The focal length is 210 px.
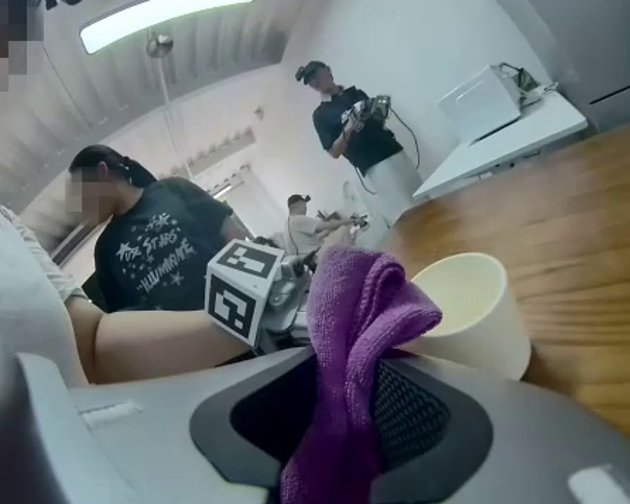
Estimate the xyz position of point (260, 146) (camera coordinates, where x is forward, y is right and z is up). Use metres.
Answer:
(3.675, -1.042, 1.933)

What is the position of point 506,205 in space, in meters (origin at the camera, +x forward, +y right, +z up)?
(0.283, 0.340, 0.084)

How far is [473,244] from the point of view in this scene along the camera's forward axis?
0.28 m

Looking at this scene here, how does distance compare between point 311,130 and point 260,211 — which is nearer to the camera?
point 311,130

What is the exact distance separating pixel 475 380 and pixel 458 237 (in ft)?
1.14

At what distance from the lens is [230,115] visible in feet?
8.99

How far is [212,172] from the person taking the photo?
3802 mm

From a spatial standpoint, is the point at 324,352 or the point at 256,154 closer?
the point at 324,352

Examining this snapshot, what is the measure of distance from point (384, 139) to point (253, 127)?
309.8 centimetres

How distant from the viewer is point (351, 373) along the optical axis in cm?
9.1

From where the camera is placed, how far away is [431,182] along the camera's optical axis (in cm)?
72.1

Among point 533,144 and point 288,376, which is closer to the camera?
point 288,376

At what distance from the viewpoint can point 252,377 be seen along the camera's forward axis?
0.07m

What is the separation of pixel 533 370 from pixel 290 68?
3000 millimetres

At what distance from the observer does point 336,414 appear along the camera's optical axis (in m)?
0.09

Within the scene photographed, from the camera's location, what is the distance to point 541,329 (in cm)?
11.3

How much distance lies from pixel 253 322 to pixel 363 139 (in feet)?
4.35

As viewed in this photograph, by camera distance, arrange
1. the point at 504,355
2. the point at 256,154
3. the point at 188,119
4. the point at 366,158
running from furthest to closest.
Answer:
the point at 256,154, the point at 188,119, the point at 366,158, the point at 504,355

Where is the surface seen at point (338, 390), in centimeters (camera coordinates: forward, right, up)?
(9.3, 1.0, -6.8)

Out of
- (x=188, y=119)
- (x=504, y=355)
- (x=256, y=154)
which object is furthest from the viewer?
(x=256, y=154)

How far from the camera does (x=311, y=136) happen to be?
8.342ft

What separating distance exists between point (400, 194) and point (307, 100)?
5.985 ft

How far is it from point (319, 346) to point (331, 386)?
0.068 ft
